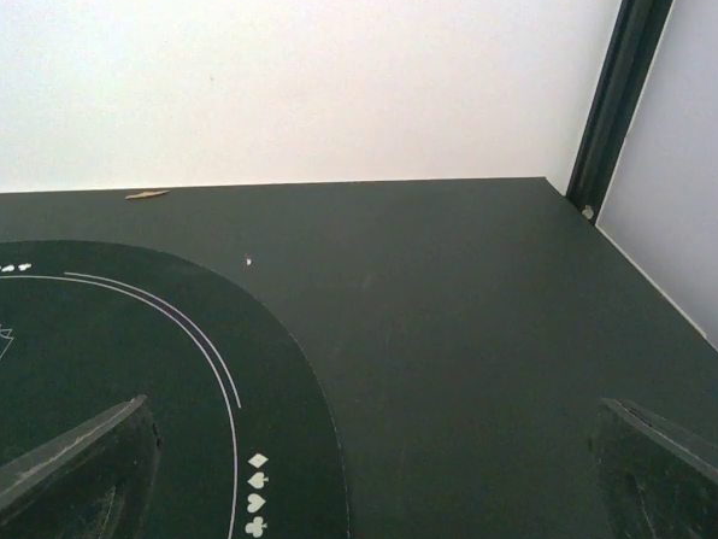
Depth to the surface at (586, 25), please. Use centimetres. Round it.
Roughly 43 cm
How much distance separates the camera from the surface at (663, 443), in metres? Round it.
Roughly 0.07 m
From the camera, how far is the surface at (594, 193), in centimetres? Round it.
Roughly 50 cm
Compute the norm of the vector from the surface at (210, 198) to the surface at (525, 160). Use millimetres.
Roughly 332 mm
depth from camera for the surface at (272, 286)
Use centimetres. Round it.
Roughly 35 cm
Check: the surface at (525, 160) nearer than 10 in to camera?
No
